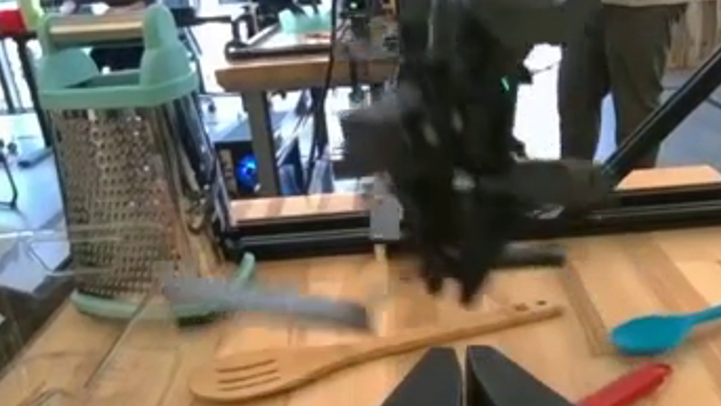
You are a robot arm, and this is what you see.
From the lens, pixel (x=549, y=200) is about 34.7 cm away.
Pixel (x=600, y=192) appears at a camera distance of 35.7 cm.
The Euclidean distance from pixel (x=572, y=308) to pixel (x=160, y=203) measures 35.6 cm.
